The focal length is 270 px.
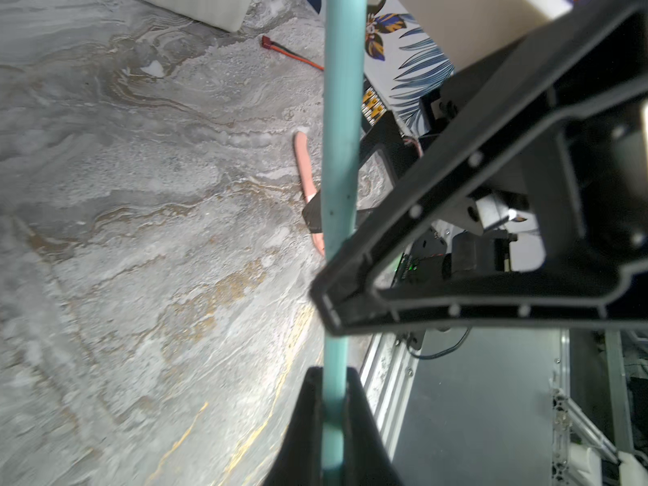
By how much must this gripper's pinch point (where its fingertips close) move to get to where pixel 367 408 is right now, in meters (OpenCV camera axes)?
(0.008, -0.004, -0.022)

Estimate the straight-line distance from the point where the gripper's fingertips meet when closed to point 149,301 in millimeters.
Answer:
228

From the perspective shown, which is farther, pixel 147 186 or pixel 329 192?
pixel 147 186

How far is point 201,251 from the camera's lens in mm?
287

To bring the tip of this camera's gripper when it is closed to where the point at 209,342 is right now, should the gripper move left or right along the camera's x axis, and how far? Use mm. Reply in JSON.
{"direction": "left", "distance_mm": 116}

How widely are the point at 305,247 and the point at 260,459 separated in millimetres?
212

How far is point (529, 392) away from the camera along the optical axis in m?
0.568

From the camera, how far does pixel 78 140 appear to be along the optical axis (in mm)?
250

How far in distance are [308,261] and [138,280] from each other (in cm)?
17.6

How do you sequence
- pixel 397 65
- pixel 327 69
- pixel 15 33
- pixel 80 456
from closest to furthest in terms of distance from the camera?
pixel 327 69, pixel 80 456, pixel 15 33, pixel 397 65

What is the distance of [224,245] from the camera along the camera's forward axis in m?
0.300

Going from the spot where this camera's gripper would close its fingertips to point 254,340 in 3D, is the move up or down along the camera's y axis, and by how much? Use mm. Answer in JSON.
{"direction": "down", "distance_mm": 51}

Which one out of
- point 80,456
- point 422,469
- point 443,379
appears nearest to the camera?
point 80,456

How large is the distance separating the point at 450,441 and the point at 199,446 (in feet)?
1.188

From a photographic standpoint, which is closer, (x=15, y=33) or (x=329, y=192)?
(x=329, y=192)

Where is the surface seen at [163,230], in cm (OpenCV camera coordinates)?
(-15.6, -1.2, 27.3)

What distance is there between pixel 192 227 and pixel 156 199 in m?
0.041

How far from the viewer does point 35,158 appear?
234 mm

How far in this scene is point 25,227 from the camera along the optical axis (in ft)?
0.734

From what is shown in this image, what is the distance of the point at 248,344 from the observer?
11.65 inches

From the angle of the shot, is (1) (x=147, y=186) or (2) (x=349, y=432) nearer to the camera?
(2) (x=349, y=432)

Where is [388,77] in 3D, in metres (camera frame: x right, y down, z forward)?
(0.134, -0.322, 0.544)

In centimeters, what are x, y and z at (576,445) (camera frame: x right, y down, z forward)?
(58.6, 43.8, 62.8)

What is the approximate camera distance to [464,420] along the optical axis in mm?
444

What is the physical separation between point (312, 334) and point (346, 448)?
10.89 inches

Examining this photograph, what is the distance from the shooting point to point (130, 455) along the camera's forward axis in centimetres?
23.4

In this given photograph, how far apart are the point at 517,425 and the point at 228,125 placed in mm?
694
